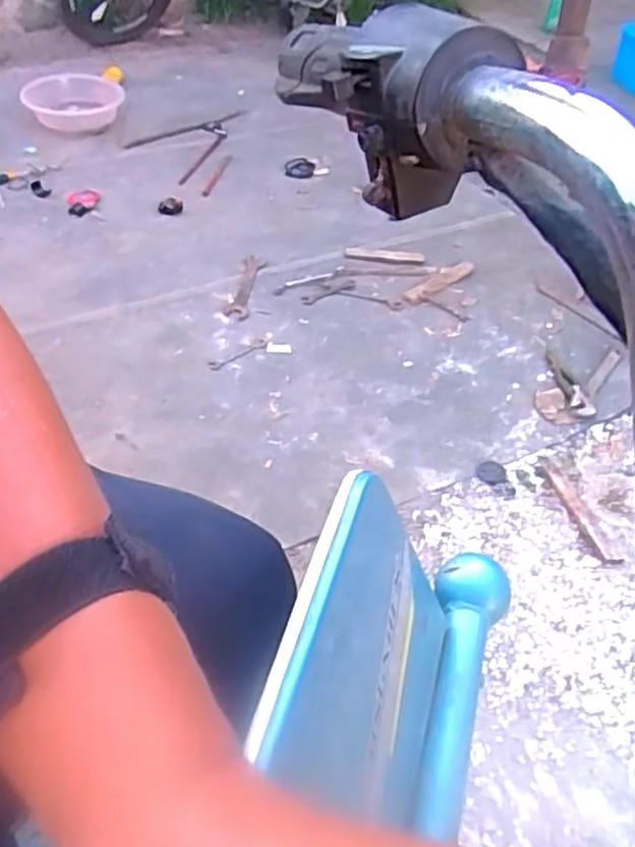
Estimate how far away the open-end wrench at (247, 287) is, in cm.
176.2
